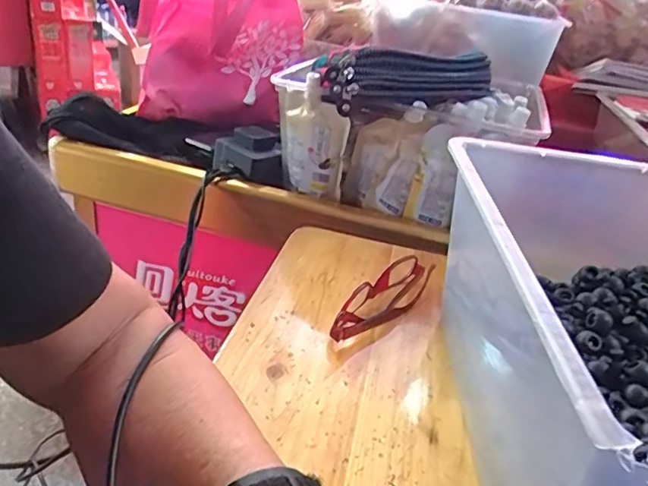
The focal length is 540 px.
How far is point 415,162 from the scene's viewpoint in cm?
57.4

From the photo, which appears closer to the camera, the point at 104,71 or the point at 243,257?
the point at 243,257

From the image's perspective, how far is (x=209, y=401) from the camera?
255 mm

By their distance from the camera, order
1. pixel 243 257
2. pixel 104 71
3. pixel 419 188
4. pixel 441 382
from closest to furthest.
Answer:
pixel 441 382, pixel 419 188, pixel 243 257, pixel 104 71

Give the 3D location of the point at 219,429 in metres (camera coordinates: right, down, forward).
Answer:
(-0.046, 0.083, 0.240)

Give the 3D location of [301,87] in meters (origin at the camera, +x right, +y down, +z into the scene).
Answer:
(-0.024, -0.166, 0.578)

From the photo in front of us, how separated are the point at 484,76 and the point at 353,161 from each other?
165mm

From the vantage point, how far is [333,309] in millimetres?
439

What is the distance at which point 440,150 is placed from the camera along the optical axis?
1.815 feet

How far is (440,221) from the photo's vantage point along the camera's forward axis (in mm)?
594

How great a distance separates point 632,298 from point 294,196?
1.198ft

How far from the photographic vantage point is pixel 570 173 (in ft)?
1.301

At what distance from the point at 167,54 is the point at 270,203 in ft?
1.040

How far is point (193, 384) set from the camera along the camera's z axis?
26.1 cm

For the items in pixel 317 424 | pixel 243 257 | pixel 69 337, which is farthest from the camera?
pixel 243 257

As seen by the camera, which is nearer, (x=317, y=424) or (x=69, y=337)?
(x=69, y=337)

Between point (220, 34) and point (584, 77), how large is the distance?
0.530 m

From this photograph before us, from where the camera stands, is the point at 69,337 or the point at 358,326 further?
the point at 358,326

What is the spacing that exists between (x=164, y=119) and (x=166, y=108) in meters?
0.018

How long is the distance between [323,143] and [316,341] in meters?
0.269

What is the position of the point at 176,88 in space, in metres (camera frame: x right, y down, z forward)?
(-0.210, -0.219, 0.766)

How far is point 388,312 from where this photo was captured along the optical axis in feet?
1.422

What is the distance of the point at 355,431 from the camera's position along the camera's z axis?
0.330m
